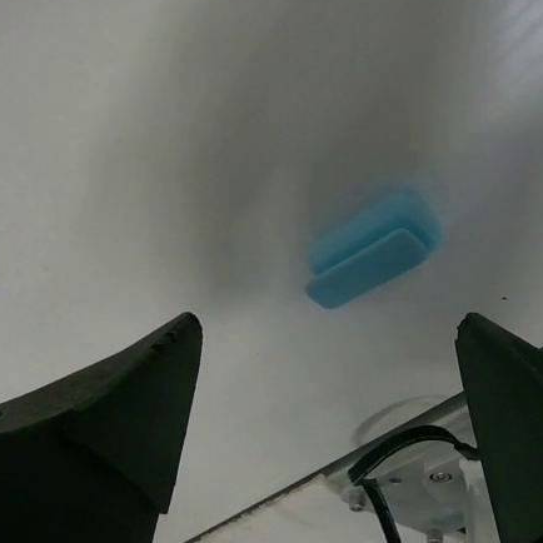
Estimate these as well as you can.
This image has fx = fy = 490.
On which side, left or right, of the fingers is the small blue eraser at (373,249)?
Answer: Right, I think.
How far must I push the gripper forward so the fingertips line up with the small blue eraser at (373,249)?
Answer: Estimated 1.3 cm.
